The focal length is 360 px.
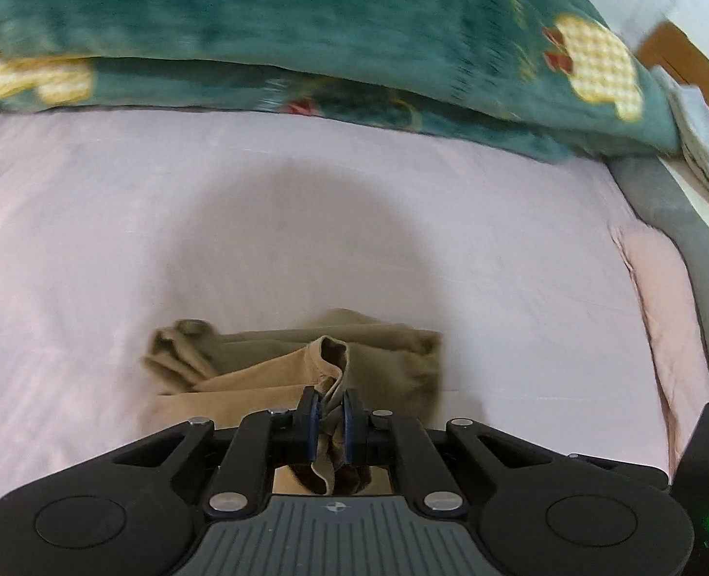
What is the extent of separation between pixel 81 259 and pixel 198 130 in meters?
0.206

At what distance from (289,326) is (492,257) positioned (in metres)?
0.259

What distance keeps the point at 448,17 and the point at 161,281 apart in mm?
439

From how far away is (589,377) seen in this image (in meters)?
0.393

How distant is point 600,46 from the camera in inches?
15.91

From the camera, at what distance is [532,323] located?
400mm

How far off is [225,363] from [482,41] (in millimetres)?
471

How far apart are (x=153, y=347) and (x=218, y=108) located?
312mm

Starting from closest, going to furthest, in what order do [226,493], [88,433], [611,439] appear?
[226,493] → [88,433] → [611,439]

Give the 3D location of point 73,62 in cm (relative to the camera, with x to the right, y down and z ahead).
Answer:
(-32.6, -27.3, 27.2)

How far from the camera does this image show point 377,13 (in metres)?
0.328

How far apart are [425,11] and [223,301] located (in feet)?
1.303

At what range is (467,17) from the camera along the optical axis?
0.357 meters

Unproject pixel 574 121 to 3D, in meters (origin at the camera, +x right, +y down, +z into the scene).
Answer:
(0.367, -0.281, 0.487)

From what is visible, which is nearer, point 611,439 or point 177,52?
point 177,52

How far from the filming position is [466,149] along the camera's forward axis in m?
0.512

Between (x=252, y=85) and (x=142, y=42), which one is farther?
(x=252, y=85)

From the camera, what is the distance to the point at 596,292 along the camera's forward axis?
46.7cm

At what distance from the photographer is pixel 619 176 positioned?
663mm

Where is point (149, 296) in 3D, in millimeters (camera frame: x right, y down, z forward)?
(-179, 6, 287)

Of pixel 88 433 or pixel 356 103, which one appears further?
pixel 356 103

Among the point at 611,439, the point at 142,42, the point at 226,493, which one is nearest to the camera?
the point at 226,493

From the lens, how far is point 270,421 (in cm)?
9.1
